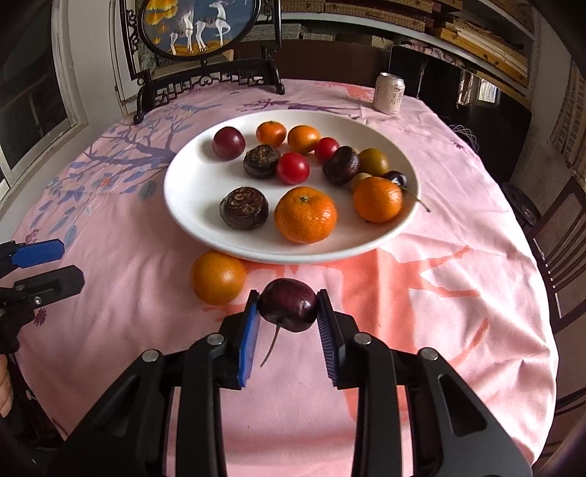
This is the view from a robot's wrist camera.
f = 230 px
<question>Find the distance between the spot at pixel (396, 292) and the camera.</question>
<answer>15.3 cm</answer>
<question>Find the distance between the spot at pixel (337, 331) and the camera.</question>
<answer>8.4 cm</answer>
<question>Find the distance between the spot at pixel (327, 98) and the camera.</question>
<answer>44.5 cm</answer>
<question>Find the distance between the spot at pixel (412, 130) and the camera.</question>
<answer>33.2 cm</answer>
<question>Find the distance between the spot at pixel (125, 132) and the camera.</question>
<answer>39.5 cm</answer>
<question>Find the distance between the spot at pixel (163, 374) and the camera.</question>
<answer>6.1 cm</answer>
